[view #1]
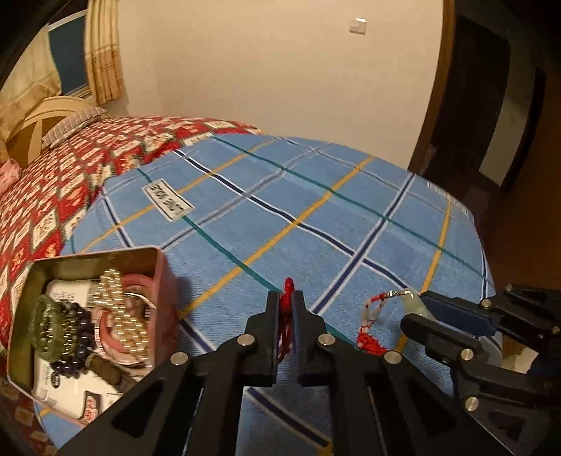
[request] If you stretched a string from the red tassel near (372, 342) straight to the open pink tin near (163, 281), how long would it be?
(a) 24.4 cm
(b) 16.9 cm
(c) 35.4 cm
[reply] (b) 16.9 cm
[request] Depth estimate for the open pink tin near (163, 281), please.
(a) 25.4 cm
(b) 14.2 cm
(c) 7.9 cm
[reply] (b) 14.2 cm
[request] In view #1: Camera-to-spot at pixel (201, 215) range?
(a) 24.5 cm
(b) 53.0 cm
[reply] (a) 24.5 cm
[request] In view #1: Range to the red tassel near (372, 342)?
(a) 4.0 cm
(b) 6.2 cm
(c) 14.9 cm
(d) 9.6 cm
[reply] (c) 14.9 cm
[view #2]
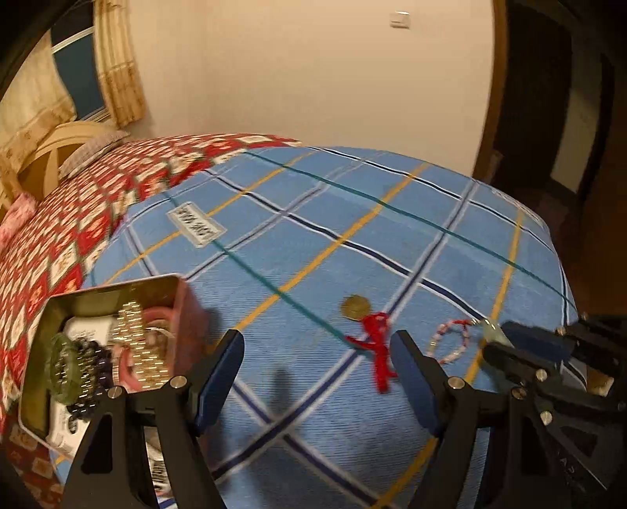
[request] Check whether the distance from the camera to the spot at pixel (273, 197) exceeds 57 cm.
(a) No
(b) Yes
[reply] (a) No
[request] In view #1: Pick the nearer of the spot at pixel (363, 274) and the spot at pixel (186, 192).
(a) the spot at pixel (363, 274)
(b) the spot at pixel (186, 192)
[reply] (a) the spot at pixel (363, 274)
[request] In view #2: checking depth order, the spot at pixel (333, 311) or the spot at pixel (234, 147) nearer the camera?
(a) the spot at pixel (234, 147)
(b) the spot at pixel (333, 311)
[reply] (b) the spot at pixel (333, 311)
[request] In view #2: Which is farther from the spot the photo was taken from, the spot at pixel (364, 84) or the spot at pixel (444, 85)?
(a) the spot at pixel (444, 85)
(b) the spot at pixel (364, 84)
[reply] (b) the spot at pixel (364, 84)
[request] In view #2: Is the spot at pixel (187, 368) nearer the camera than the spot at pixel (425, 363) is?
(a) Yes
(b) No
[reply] (b) No
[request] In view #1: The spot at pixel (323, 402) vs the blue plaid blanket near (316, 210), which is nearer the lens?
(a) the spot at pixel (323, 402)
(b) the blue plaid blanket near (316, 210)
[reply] (a) the spot at pixel (323, 402)
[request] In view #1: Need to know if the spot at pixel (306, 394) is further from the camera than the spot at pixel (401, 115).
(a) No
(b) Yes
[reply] (a) No
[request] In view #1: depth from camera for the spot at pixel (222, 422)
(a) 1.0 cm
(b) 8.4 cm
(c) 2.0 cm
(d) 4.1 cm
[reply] (d) 4.1 cm
